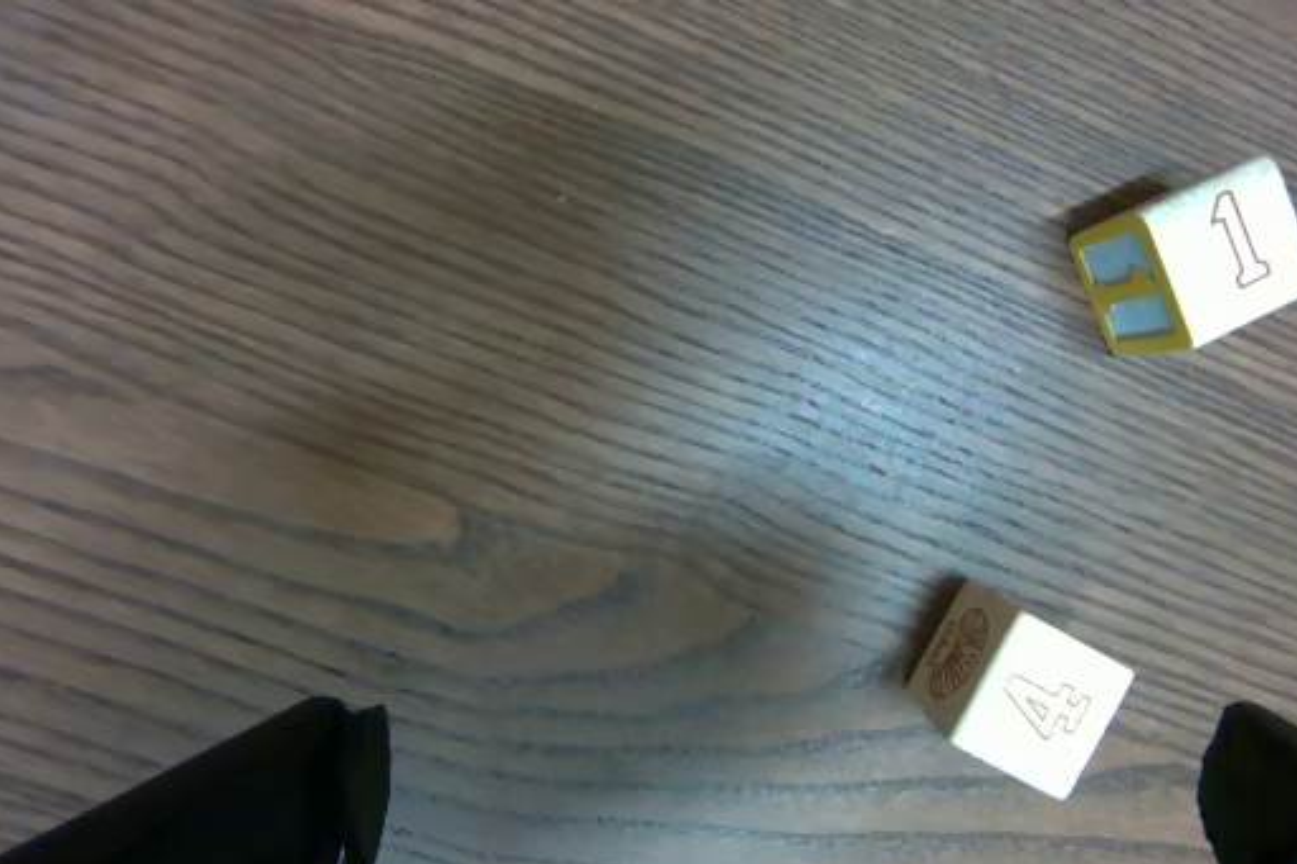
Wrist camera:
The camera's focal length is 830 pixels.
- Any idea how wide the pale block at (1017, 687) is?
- 0.038 m
